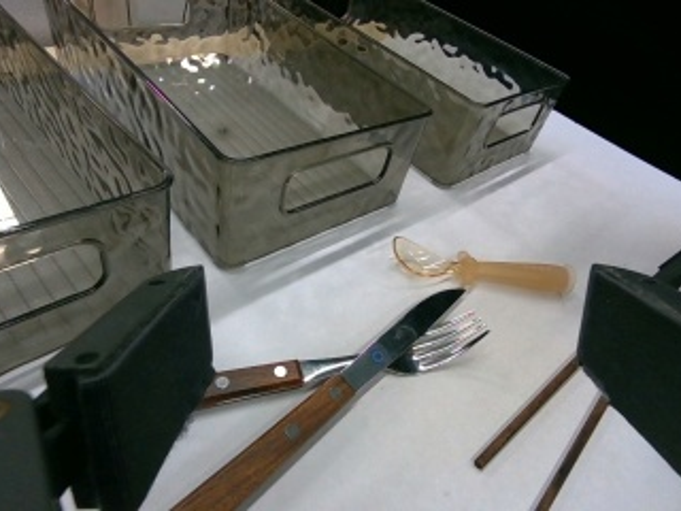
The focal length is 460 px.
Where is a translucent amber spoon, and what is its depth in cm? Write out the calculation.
Pixel: (533, 275)
Endpoints: (395, 254), (571, 285)
Size in pixels = sqrt((571 - 395)**2 + (285 - 254)**2) = 179 px
Actual size ~ 12.0 cm
Distance = focal length * actual size / size in pixels = 460 * 12.0 / 179 = 30.8 cm
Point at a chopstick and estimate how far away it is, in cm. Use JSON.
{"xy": [543, 397], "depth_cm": 25.2}
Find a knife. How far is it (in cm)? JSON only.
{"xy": [235, 484], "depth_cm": 17.8}
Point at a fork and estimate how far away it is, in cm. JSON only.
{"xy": [288, 375], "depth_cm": 21.6}
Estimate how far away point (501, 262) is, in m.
0.307
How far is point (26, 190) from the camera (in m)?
0.267
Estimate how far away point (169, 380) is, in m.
0.078
